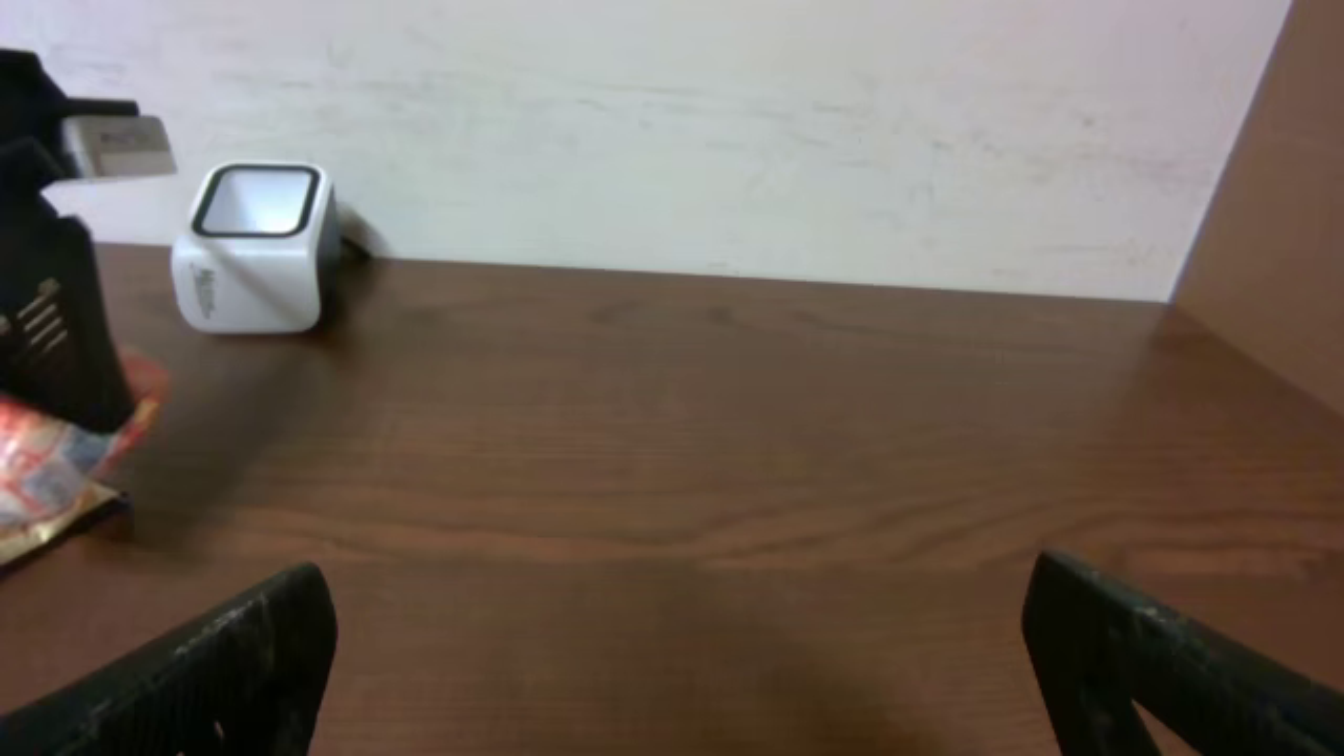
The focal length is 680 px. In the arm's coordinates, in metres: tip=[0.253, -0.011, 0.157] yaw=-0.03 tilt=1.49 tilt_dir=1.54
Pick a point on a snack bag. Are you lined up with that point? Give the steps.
Snack bag: at (53, 454)
Where the gripper would land if lowered vertically: below the image
Error right in the image ≈ -0.246 m
Error up in the image ≈ 0.158 m
Image right, in the arm's axes = (cos(yaw), sin(yaw)) = (cos(-0.03), sin(-0.03)) = (1.000, -0.030)
Image up, in the arm's axes = (-sin(yaw), cos(yaw)) = (0.030, 1.000)
Move = error right · image right + error up · image up = -0.246 · (1.000, -0.030) + 0.158 · (0.030, 1.000) = (-0.241, 0.165) m
Goal = tip + move = (0.253, -0.011) + (-0.241, 0.165) = (0.012, 0.154) m
Distance to move = √((-0.241)² + 0.165²) = 0.292 m
Lined up (within 0.02 m)? 0.292 ≥ 0.02, so no
